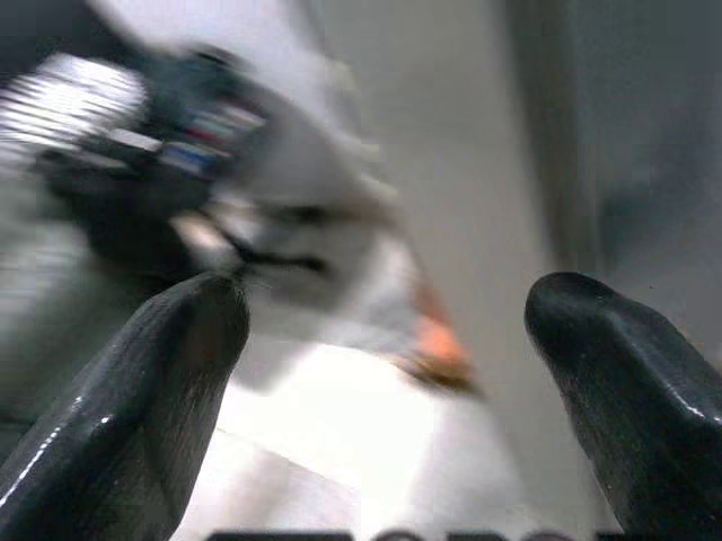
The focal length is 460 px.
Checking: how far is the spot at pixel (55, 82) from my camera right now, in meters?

roughly 0.979 meters

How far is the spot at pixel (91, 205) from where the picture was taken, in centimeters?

roughly 93.9 centimeters

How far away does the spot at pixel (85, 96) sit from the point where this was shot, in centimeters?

roughly 96.7 centimeters

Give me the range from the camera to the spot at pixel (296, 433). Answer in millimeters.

roughly 977 millimeters

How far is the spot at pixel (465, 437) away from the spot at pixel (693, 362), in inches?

roughly 33.9 inches

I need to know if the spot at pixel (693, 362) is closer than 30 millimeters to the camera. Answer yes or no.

no

